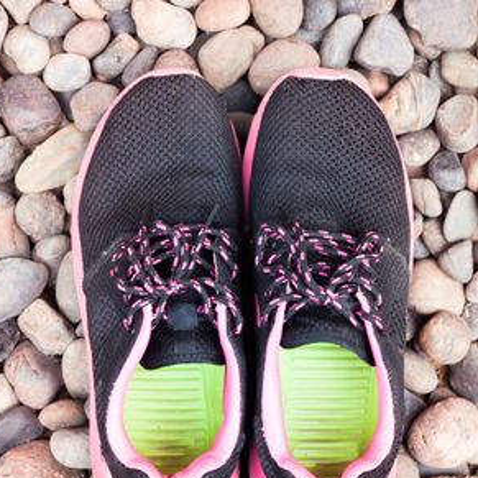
Query: Is the camera more than 40 cm away from the black mesh upper at (x=335, y=196)? Write 1 for yes and 0 for no.
Result: 1
Query: What's the distance from my viewpoint to the green textured insole at (x=327, y=406)?
Result: roughly 86.9 cm
Query: I'd like the distance from the camera to the pink midsole at (x=97, y=460).
Result: roughly 86.4 cm
Query: How far is the surface at (x=48, y=326) from me, looking through this camera?
Result: roughly 91.3 cm
Query: What is the distance between the camera and the shoelace at (x=319, y=271)?
Result: roughly 85.7 cm
